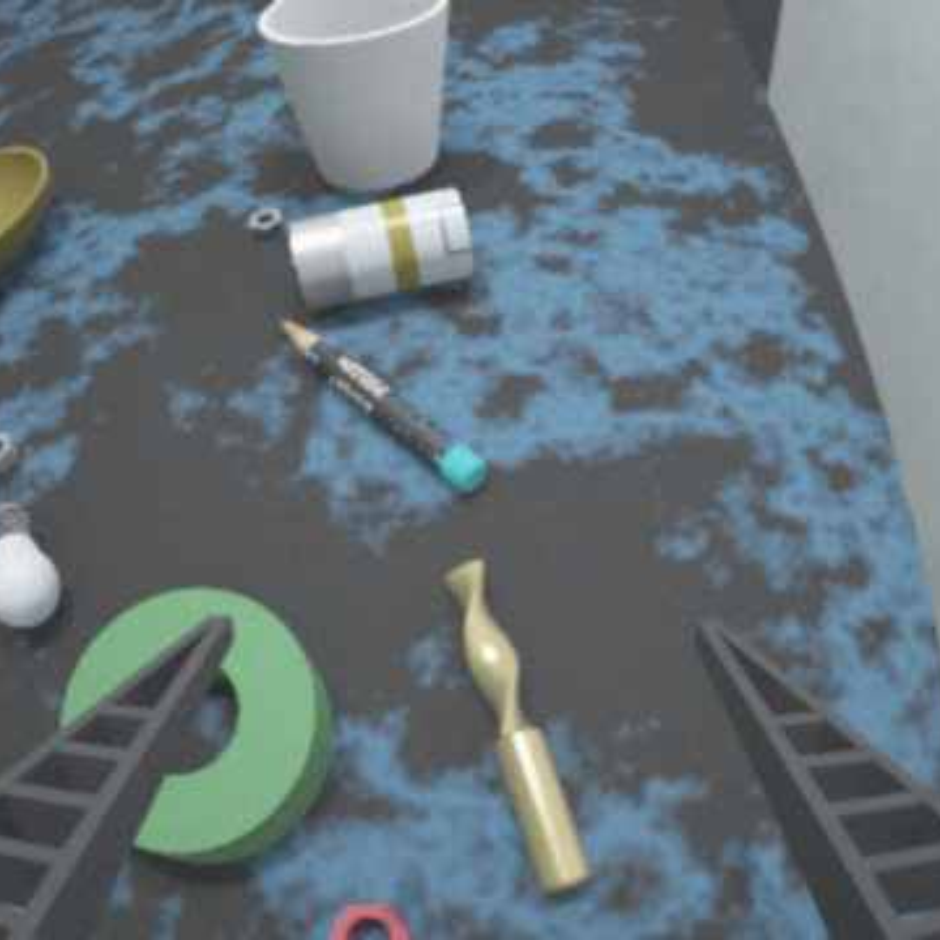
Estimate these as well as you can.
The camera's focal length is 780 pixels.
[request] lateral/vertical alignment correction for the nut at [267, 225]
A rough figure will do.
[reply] left: 83 mm / up: 68 mm
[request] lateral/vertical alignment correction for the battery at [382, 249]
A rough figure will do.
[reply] left: 29 mm / up: 56 mm
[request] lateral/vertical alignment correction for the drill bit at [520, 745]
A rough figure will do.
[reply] right: 13 mm / down: 55 mm
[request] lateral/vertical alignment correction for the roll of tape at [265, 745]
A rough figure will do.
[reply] left: 48 mm / down: 55 mm
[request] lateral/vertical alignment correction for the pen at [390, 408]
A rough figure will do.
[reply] left: 23 mm / up: 7 mm
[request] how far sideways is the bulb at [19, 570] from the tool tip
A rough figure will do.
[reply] left: 130 mm
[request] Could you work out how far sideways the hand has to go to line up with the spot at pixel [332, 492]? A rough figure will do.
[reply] left: 41 mm
